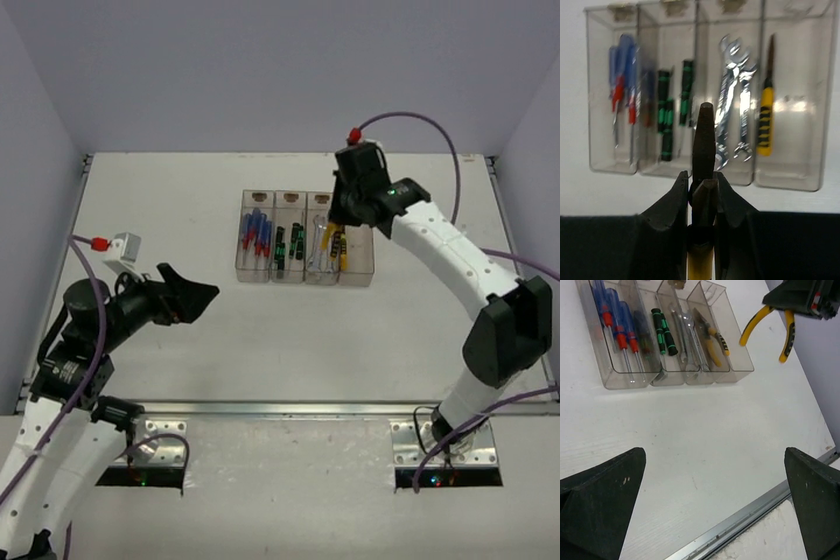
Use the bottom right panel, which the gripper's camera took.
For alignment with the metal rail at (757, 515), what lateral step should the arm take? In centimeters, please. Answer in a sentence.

The lateral offset of the metal rail at (757, 515) from the gripper fingertips is 7.7 centimeters right.

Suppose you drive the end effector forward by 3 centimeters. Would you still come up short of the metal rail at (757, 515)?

yep

